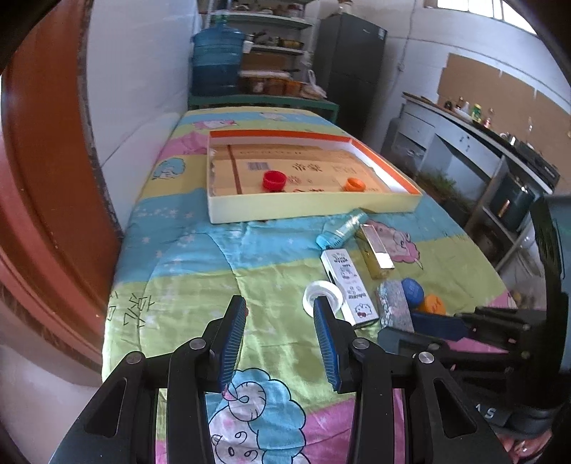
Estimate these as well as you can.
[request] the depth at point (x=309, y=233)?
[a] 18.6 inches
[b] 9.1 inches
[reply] b
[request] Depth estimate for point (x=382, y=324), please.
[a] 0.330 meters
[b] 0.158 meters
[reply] b
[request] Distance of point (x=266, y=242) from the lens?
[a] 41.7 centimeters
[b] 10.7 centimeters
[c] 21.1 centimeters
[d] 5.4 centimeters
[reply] c
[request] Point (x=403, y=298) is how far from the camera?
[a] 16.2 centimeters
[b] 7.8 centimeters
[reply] a
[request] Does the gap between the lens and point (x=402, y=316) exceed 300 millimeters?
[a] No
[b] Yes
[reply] a
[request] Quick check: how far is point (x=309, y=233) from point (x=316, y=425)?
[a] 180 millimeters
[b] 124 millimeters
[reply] a
